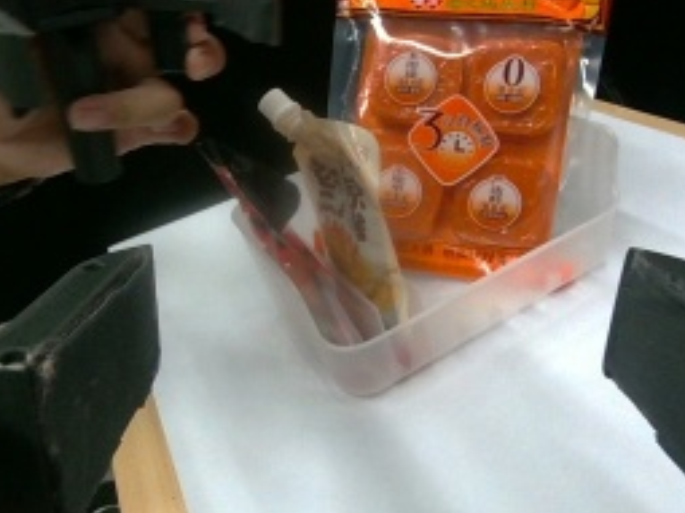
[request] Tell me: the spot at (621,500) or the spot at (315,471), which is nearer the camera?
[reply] the spot at (621,500)
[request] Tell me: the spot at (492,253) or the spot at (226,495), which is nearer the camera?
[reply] the spot at (226,495)
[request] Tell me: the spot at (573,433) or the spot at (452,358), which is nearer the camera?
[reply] the spot at (573,433)
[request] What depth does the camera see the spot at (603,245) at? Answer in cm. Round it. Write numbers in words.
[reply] forty centimetres
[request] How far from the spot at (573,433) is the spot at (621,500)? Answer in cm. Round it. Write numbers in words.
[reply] four centimetres
